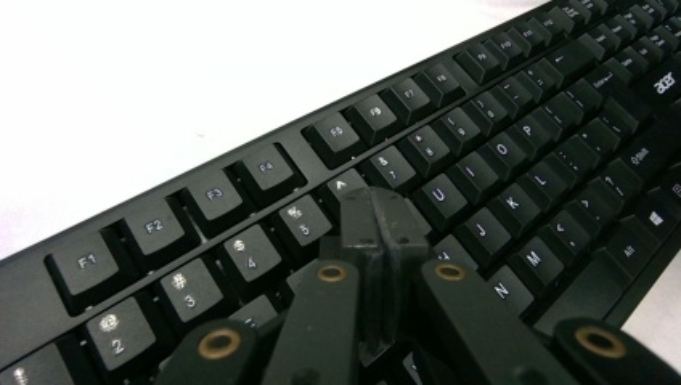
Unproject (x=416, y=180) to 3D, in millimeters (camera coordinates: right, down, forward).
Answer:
(28, -4, 127)

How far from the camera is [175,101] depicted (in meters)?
0.15

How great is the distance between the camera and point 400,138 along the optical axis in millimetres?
135

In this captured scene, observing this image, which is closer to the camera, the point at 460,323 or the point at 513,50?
the point at 460,323

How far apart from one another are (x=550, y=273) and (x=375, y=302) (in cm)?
7.7

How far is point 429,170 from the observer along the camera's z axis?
130 mm

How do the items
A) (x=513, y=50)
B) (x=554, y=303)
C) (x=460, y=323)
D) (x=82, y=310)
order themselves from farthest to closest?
(x=513, y=50) → (x=554, y=303) → (x=82, y=310) → (x=460, y=323)

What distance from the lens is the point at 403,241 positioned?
7.7cm

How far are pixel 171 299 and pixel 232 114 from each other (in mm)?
84

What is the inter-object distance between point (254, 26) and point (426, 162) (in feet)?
0.38

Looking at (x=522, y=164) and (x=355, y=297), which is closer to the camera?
(x=355, y=297)

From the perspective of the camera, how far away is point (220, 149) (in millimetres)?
141

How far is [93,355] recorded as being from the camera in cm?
8.7

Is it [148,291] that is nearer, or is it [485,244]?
[148,291]

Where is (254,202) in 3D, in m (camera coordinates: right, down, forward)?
(-0.028, 0.003, 0.114)

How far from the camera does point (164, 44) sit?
0.16m

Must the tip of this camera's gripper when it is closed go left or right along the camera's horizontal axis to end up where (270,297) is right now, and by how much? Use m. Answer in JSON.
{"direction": "left", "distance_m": 0.030}

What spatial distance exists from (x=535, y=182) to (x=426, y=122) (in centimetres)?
4.8

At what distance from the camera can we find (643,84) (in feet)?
0.60

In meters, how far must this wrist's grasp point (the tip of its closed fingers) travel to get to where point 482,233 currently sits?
0.04

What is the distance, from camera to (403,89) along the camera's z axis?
5.59 inches

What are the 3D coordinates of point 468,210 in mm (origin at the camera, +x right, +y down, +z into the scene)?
(47, 7, 128)

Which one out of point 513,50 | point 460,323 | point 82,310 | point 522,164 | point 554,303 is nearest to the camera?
point 460,323

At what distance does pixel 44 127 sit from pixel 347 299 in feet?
0.46

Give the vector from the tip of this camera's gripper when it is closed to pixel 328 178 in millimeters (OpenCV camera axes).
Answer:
(-14, -12, 9)

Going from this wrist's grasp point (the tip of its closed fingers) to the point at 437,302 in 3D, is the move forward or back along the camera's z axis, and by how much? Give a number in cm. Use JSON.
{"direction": "back", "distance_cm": 5.2}

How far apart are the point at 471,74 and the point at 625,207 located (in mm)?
86
